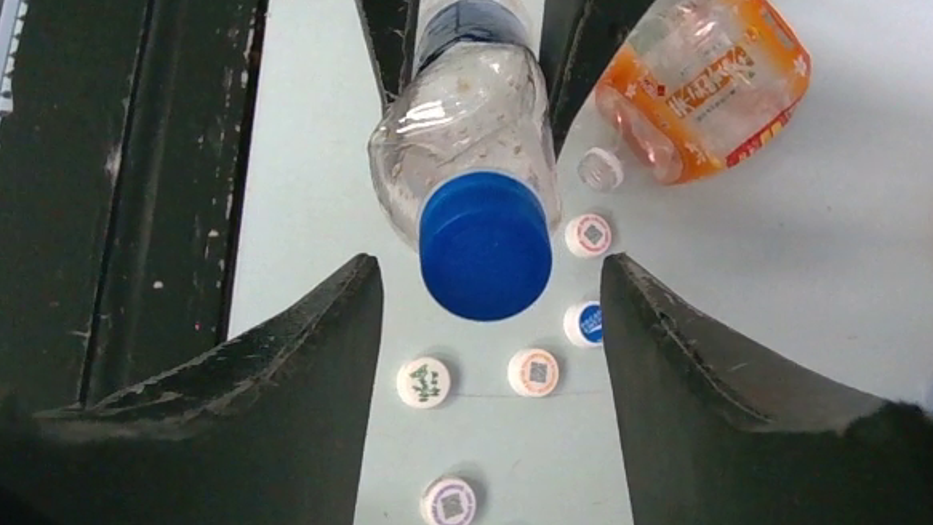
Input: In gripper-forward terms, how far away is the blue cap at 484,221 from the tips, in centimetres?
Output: 0.5cm forward.
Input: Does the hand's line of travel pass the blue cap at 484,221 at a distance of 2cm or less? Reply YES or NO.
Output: YES.
